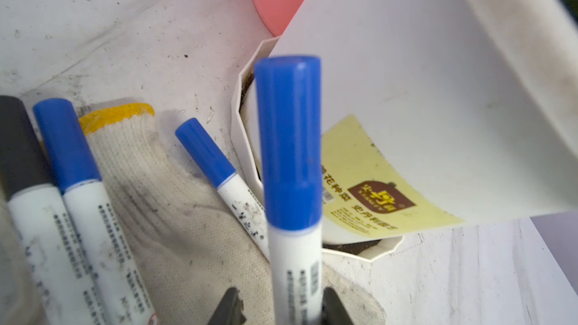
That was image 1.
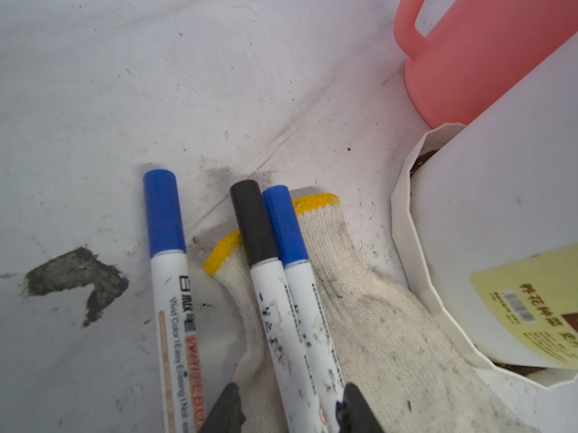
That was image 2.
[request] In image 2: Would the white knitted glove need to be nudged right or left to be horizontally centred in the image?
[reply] left
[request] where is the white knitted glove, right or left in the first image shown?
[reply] left
